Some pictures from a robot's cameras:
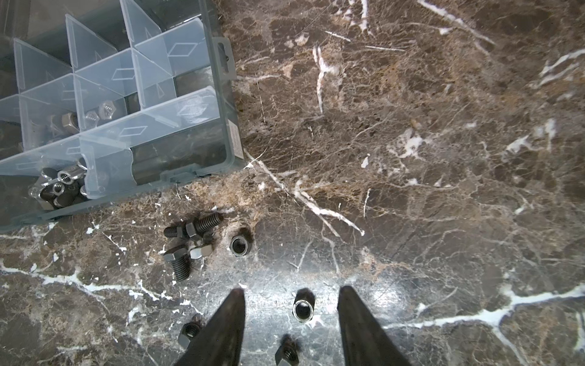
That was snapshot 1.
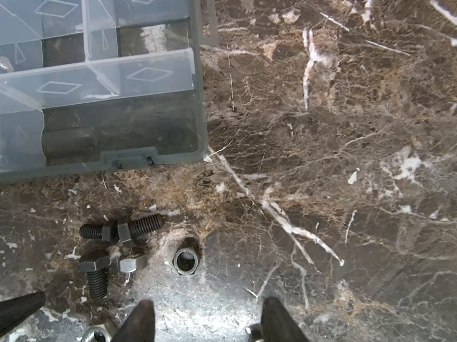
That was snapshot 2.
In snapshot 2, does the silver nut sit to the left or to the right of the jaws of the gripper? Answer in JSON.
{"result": "left"}

